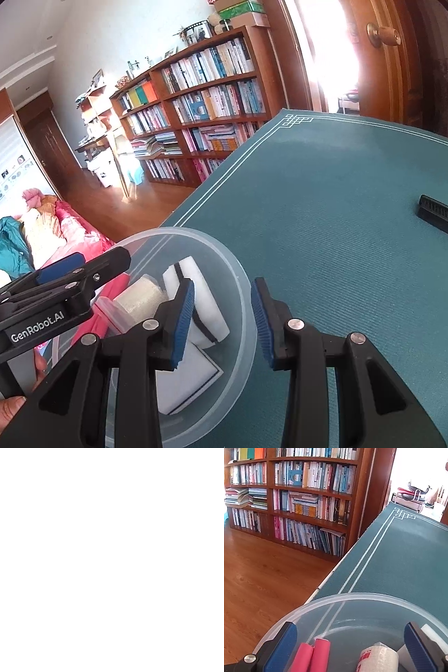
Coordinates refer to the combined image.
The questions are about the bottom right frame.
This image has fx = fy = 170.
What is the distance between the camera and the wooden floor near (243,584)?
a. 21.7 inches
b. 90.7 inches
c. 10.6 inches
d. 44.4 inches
d
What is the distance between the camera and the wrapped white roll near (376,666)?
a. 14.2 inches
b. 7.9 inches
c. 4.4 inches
c
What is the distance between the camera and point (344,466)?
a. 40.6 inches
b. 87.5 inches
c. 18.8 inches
a
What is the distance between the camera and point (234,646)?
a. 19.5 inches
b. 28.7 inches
b
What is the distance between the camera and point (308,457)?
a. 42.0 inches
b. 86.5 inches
a
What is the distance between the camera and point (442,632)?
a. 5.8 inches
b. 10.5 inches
a
